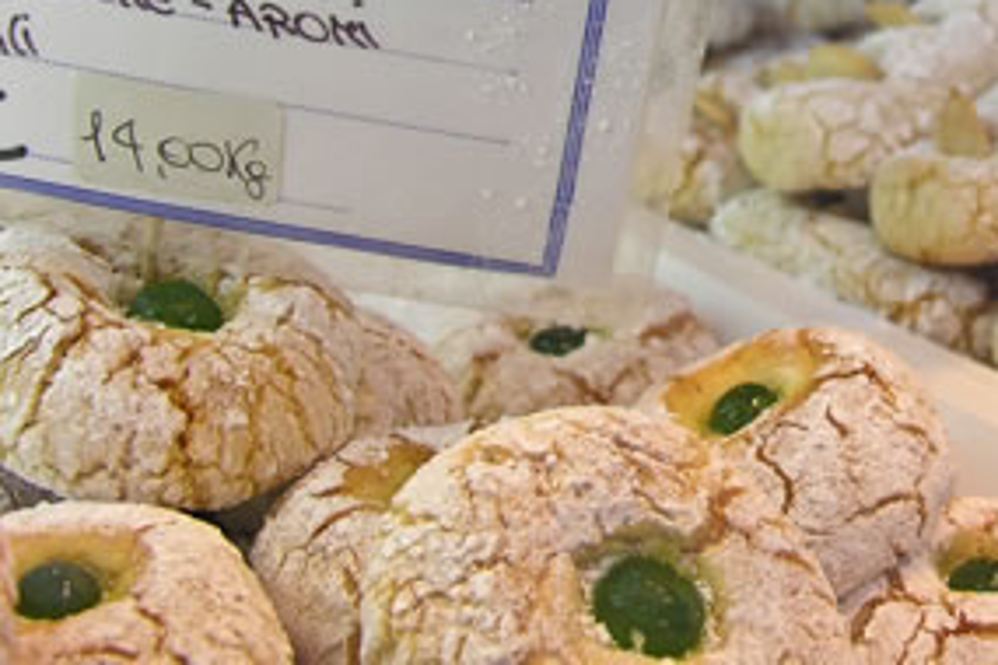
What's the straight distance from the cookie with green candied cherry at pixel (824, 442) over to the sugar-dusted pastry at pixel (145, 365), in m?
0.090 meters

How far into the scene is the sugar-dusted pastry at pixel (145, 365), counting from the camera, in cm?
34.7 centimeters

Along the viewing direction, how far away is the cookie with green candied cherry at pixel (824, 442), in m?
0.364 meters

